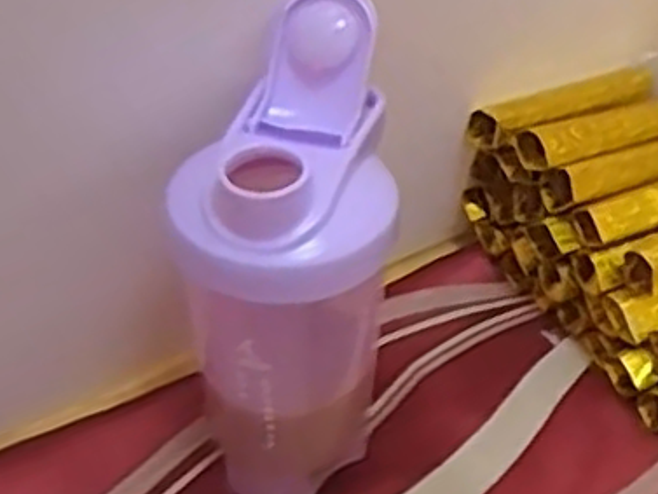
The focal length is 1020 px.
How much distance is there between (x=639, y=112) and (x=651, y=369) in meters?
0.150

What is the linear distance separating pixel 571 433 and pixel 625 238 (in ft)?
0.330

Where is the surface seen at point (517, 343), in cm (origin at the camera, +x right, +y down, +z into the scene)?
(10.1, 5.1, 54.2)

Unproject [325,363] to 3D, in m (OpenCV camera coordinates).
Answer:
(-0.001, 0.049, 0.434)

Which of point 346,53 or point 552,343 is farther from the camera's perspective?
point 552,343

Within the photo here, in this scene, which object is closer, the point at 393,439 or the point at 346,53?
the point at 346,53

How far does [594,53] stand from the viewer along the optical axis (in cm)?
60.5

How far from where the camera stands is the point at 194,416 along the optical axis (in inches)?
19.51

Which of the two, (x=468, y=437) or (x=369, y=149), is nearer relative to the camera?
(x=369, y=149)

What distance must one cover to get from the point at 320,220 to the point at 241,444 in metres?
0.156

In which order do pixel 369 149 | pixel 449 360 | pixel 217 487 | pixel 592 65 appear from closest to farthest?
pixel 369 149, pixel 217 487, pixel 449 360, pixel 592 65

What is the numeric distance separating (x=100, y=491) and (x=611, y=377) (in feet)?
0.817

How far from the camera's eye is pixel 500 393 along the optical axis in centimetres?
51.0

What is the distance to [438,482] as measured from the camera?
469 mm

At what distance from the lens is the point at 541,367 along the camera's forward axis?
52.4 cm

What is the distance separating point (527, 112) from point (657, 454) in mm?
185

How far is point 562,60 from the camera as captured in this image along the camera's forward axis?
1.986ft

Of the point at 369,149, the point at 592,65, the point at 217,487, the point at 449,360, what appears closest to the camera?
the point at 369,149

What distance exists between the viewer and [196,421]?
0.492 m

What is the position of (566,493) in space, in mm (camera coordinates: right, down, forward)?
(110, 114, 468)

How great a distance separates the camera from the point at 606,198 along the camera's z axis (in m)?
0.509

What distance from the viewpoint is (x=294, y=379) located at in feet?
1.378

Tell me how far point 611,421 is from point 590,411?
1.1 centimetres
